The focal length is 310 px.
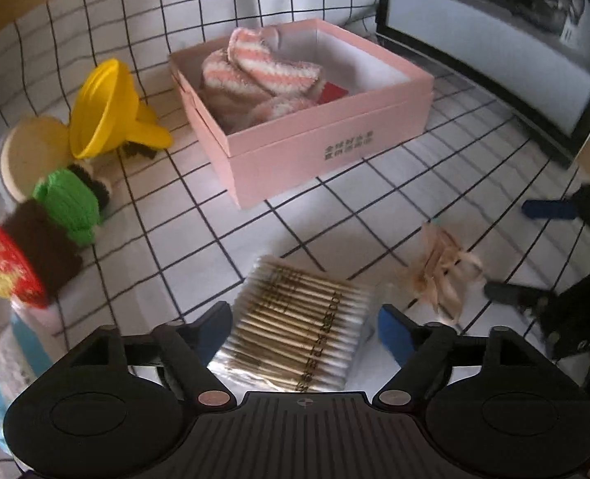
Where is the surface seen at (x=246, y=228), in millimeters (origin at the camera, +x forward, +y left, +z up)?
(222, 35, 8)

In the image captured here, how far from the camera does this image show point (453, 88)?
355mm

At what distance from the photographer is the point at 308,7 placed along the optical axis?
35.3cm

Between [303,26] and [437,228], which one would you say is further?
[303,26]

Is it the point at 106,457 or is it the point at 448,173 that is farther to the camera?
the point at 448,173

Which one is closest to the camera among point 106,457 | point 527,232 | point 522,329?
point 106,457

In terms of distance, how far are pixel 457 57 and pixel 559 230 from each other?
0.902 ft

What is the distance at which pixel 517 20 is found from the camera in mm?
218

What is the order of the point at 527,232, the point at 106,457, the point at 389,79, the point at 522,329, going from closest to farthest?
the point at 106,457 < the point at 522,329 < the point at 527,232 < the point at 389,79

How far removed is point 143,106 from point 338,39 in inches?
9.30

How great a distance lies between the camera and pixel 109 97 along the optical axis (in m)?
0.193

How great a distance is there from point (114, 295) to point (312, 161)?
179mm

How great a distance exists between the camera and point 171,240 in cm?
21.7

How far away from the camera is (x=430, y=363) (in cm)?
7.2

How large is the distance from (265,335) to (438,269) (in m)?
0.125

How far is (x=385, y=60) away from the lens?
26.9 cm

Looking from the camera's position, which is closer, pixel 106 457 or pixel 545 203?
pixel 106 457

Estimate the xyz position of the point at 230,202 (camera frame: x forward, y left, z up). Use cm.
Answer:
(23.7, 5.1, 2.9)

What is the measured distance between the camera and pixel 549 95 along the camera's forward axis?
240mm

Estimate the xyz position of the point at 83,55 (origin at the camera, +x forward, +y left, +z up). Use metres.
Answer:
(0.253, 0.257, 0.218)

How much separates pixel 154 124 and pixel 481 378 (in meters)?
0.311

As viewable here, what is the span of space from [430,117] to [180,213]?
0.921ft

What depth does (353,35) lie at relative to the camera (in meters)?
0.287
